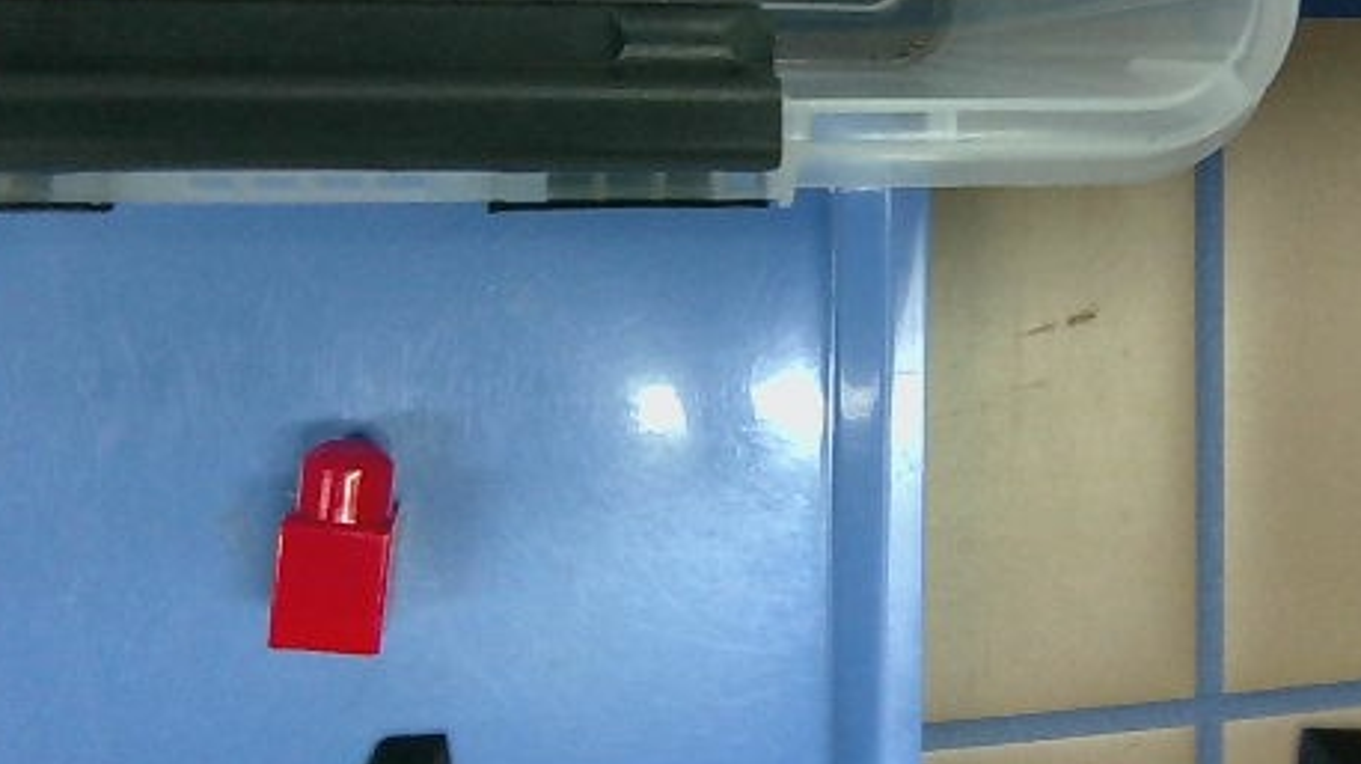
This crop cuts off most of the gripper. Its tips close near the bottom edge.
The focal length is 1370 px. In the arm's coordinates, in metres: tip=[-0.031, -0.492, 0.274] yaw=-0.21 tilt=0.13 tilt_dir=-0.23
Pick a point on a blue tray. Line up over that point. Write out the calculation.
Blue tray: at (643, 414)
Going straight down, the gripper lands at: (696, 346)
Gap right in the picture ~ -0.017 m
Gap up in the picture ~ -0.021 m
Picture right, in the arm's axes = (cos(yaw), sin(yaw)) = (cos(-0.21), sin(-0.21)) = (0.978, -0.208)
Picture up, in the arm's axes = (-sin(yaw), cos(yaw)) = (0.208, 0.978)
Move = gap right * picture right + gap up * picture up = -0.017 * (0.978, -0.208) + (-0.021) * (0.208, 0.978) = (-0.021, -0.017) m
New position = tip + move = (-0.031, -0.492) + (-0.021, -0.017) = (-0.052, -0.509) m
Length of the move = sqrt((-0.021)**2 + (-0.017)**2) = 0.027 m
Lined up before the move (within 0.02 m)? 0.027 >= 0.02, so no
